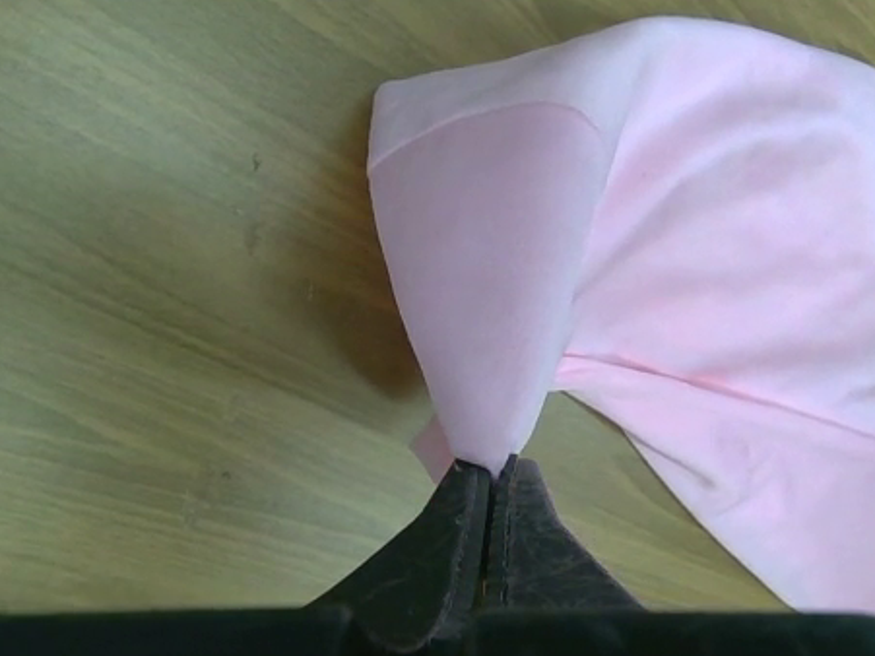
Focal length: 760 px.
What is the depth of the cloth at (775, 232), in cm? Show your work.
True size: about 21.1 cm
Endpoints: (677, 494), (842, 56)
Size in the image = sqrt((842 - 677)^2 + (494 - 56)^2) = 468 px
Distance = focal length * true size / size in the image = 760 * 21.1 / 468 = 34.3 cm
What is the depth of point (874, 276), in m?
0.38
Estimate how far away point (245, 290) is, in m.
0.26
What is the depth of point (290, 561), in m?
0.29
